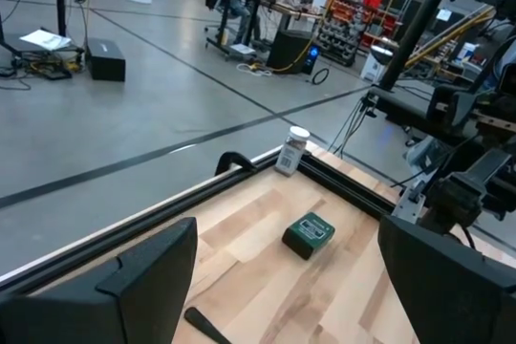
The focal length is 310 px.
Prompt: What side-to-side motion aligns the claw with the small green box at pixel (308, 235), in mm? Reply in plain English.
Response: The lateral move that lines the hand up with the small green box at pixel (308, 235) is 68 millimeters right.

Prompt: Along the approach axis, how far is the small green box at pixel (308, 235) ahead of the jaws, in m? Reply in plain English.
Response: Measured along the approach axis, the fingertips are short of the small green box at pixel (308, 235) by 0.358 meters.

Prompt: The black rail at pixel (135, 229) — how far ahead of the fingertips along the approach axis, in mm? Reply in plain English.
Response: Depth-wise, along the approach, the black rail at pixel (135, 229) lies in front of the fingers by 297 millimeters.

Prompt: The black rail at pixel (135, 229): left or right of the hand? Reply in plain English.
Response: To line up with the black rail at pixel (135, 229), the gripper must shift left.

